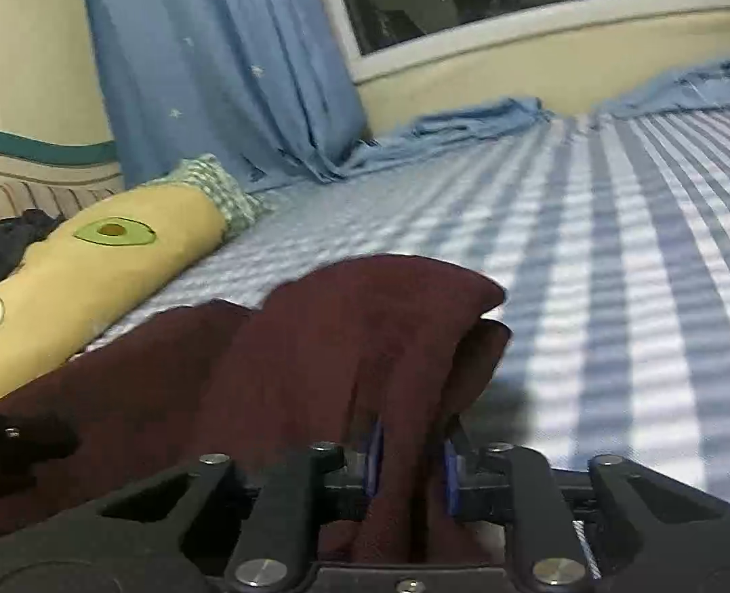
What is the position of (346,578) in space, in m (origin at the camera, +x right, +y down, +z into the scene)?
(-0.003, 0.035, 0.056)

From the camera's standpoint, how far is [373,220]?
763 millimetres

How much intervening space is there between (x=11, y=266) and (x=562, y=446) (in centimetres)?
101.5

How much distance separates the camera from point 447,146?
3.905ft

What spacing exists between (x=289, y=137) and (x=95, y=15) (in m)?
1.018

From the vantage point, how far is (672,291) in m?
0.301

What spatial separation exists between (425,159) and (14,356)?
95.7 centimetres

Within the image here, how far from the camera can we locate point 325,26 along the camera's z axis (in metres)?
1.251

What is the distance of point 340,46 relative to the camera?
1.407 meters

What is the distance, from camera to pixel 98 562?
0.179 ft

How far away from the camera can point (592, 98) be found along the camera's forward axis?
116.7cm

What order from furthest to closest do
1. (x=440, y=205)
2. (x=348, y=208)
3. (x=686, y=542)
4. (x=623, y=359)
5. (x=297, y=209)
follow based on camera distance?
(x=297, y=209) > (x=348, y=208) > (x=440, y=205) > (x=623, y=359) > (x=686, y=542)

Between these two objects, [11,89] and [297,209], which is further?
[11,89]

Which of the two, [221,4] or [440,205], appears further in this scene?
[221,4]

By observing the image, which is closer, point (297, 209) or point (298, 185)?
point (297, 209)

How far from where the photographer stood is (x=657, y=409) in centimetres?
21.1

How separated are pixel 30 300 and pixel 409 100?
1.097 meters

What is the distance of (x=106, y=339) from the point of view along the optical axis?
68.2 cm

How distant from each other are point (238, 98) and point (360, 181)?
0.553 metres

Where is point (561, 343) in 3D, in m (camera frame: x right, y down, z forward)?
(0.122, 0.030, 0.299)

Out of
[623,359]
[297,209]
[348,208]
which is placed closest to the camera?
[623,359]

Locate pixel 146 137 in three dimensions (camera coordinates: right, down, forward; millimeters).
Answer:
(-808, -577, 1676)
